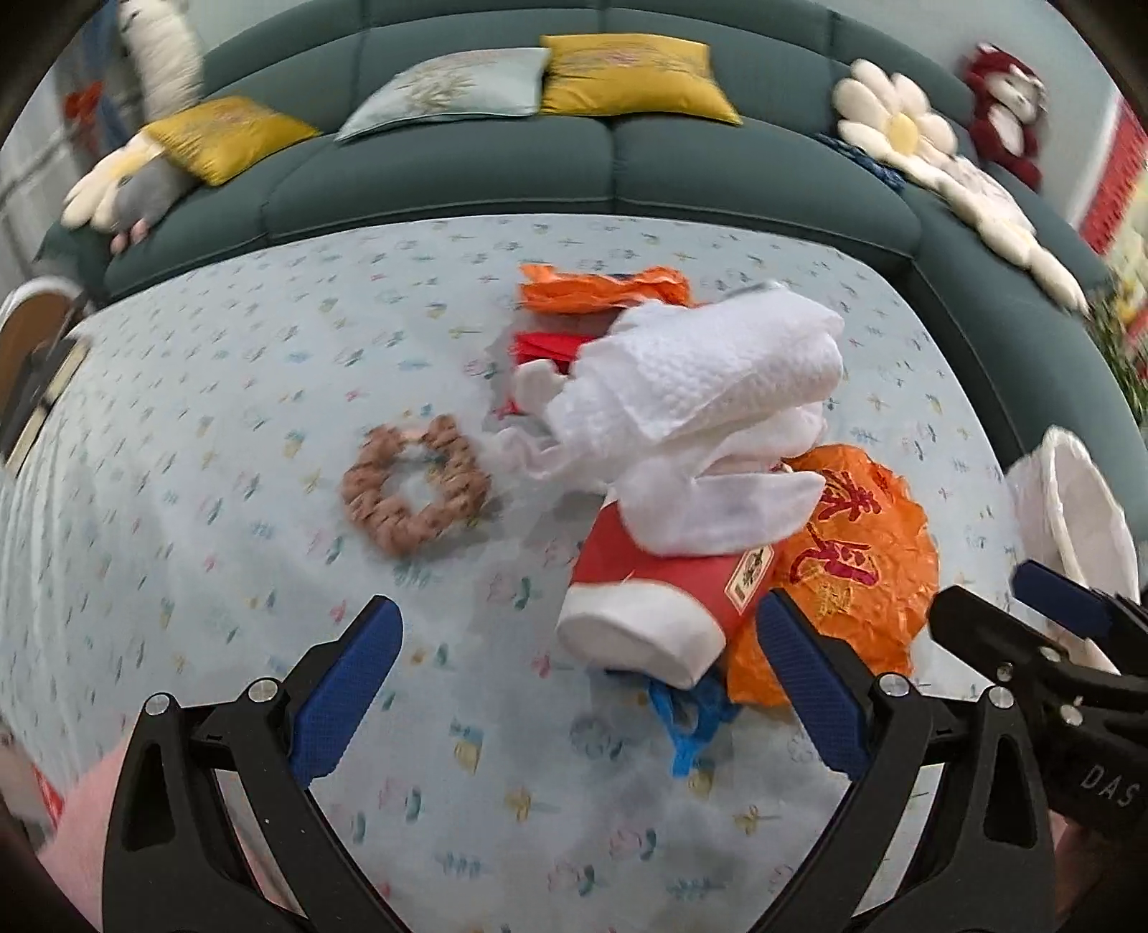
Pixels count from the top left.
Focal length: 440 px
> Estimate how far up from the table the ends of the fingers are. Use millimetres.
~60 millimetres.
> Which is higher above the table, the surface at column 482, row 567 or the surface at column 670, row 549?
The surface at column 670, row 549.
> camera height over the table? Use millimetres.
~189 millimetres.
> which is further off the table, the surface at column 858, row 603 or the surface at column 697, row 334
The surface at column 697, row 334.
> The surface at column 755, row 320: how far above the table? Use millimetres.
~107 millimetres.
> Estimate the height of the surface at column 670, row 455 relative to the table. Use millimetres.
~83 millimetres.
